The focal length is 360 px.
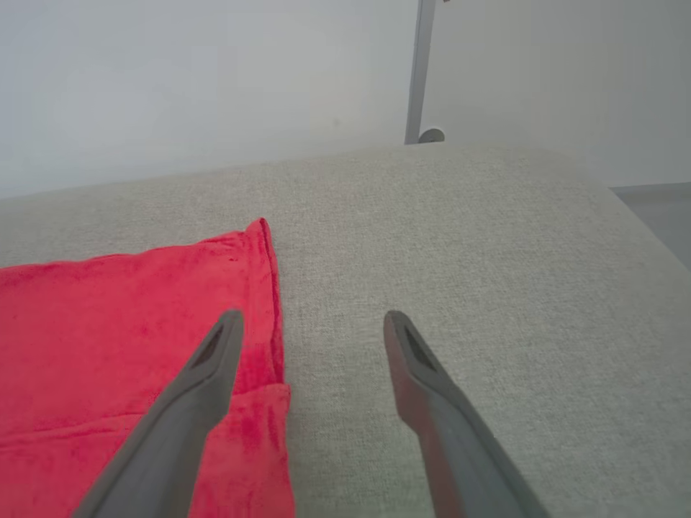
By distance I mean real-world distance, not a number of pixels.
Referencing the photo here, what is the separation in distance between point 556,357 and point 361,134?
41.6cm

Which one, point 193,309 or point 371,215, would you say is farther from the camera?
point 371,215

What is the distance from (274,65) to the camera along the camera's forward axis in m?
0.447

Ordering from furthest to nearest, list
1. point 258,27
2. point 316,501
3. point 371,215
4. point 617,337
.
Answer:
point 258,27
point 371,215
point 617,337
point 316,501

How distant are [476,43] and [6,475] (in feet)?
2.029

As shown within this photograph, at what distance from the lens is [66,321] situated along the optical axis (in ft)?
0.716

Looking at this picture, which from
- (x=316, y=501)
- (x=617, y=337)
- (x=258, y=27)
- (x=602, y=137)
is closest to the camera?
(x=316, y=501)

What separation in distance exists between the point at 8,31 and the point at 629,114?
2.918 ft

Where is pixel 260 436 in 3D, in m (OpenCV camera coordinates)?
(-0.042, 0.087, 0.170)

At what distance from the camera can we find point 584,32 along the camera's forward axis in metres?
0.496

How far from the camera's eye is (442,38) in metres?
0.469

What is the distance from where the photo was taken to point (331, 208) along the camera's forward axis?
305 mm

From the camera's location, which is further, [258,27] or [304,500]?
[258,27]

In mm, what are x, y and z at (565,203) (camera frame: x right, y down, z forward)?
(183, -46, 313)

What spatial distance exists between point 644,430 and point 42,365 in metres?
0.336

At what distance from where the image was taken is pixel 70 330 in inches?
8.42

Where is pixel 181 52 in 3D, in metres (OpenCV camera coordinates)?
(-0.203, -0.257, 0.416)

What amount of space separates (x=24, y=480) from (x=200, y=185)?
26.3 centimetres

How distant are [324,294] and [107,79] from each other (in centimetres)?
42.7

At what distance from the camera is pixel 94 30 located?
381mm

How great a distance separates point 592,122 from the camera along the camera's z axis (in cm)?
60.3

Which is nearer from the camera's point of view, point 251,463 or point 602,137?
point 251,463

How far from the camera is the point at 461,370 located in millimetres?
204
